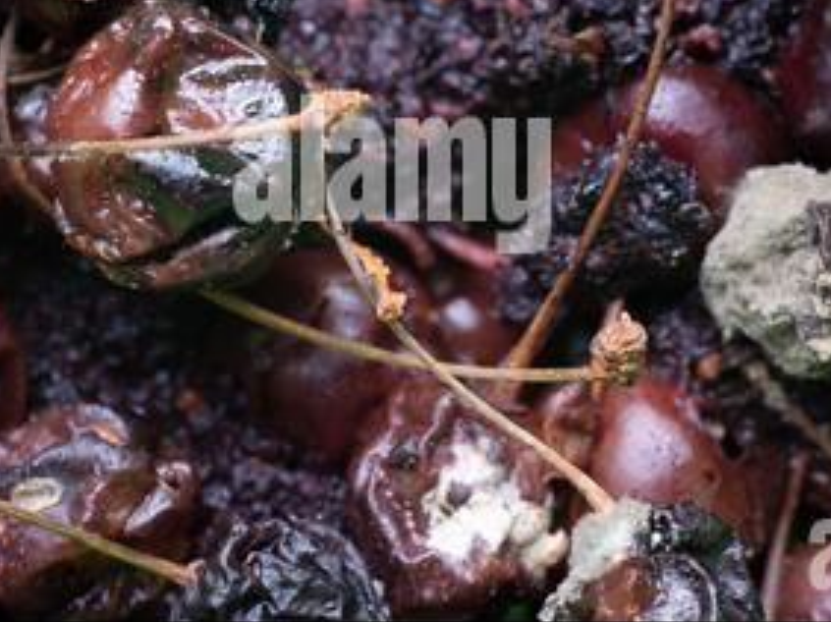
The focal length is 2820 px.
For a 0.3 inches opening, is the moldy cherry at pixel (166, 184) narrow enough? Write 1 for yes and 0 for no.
0
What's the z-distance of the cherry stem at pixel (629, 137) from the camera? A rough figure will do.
Around 8 inches
